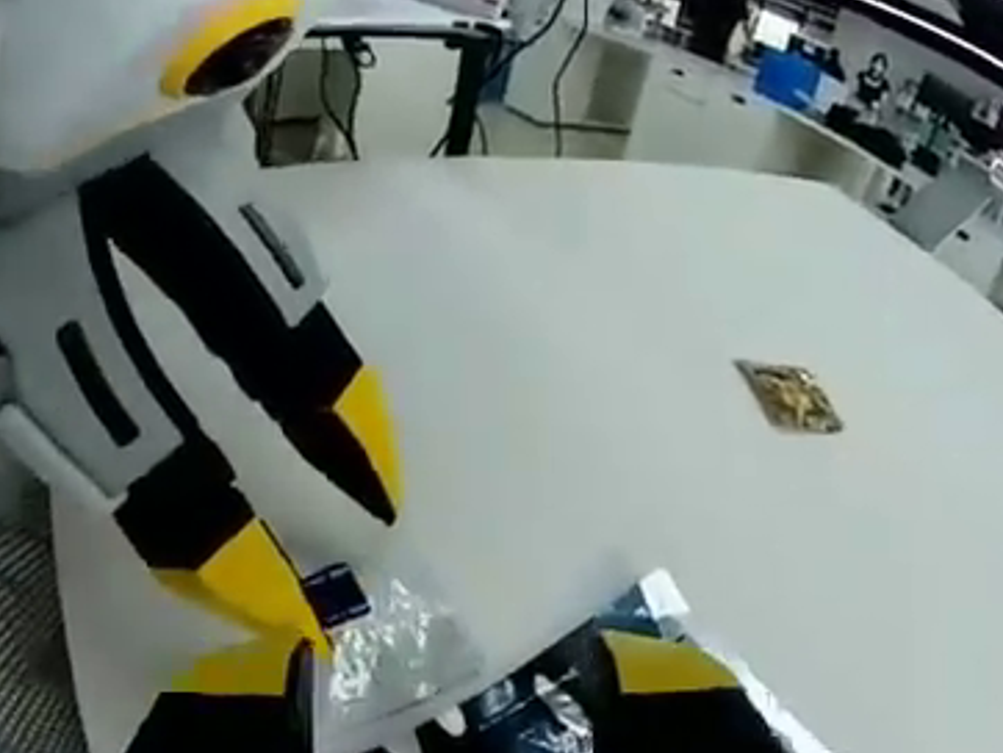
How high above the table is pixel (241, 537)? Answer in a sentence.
Measured up from the table, pixel (241, 537) is at 2.7 in.

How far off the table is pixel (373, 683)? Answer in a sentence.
Measured up from the table, pixel (373, 683) is at 0.0 in.

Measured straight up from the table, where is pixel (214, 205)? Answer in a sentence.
Pixel (214, 205) is 4.7 in above the table.

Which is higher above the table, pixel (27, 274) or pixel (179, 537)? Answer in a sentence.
The one that's higher is pixel (27, 274).

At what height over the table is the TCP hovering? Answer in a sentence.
The fingertips are 2.3 in off the table.

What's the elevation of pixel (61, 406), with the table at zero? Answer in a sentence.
Relative to the table, the height of pixel (61, 406) is 4.1 in.

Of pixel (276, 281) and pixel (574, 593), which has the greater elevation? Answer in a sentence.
Of pixel (276, 281) and pixel (574, 593), pixel (276, 281) is higher.

